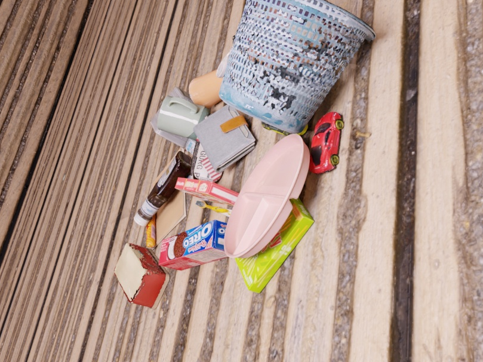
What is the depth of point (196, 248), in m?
1.028
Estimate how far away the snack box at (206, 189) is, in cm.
109.0
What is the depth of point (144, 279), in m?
1.183
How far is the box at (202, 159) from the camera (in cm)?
118.9
